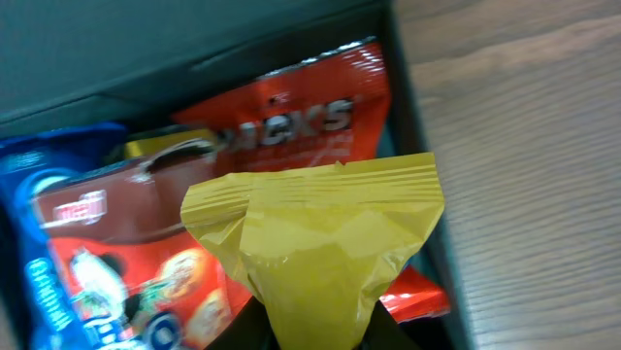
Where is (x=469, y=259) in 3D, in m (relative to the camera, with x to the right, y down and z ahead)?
(0.097, 0.052, 0.196)

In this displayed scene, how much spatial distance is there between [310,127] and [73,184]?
3.83 inches

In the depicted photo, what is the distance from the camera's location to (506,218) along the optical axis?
0.19 meters

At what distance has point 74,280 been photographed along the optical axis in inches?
4.42

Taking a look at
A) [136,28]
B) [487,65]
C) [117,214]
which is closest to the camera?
[117,214]

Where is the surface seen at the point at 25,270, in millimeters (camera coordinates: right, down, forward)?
(-126, 42, 137)

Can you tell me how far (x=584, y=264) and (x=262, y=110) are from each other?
212mm

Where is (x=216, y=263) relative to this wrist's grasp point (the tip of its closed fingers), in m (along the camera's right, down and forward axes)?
(-0.037, 0.001, 0.027)

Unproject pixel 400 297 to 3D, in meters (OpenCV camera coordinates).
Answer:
(0.040, 0.056, 0.144)

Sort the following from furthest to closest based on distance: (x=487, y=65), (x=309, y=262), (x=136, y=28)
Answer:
(x=487, y=65)
(x=136, y=28)
(x=309, y=262)

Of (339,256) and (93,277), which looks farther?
(93,277)

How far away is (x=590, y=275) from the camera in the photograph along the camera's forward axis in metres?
0.19

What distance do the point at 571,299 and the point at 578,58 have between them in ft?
0.47

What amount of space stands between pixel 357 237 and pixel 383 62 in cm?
9.3

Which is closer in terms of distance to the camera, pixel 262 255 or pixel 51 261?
pixel 262 255

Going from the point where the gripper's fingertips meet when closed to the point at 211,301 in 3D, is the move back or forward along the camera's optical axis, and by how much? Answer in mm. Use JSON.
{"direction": "forward", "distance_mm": 27}

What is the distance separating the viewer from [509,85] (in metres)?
0.18

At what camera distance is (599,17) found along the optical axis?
0.17m

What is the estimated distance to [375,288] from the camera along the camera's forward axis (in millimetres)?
70

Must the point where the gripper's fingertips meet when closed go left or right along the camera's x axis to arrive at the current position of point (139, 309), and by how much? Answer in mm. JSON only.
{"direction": "left", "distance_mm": 56}

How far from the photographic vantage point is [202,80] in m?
0.14

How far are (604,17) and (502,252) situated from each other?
5.62 inches

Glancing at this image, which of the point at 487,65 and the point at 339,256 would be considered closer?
the point at 339,256

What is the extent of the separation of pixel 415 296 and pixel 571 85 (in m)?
0.15

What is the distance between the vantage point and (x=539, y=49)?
0.580ft

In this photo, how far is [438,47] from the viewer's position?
7.15 inches

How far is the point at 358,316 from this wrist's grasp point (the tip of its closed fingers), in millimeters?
30
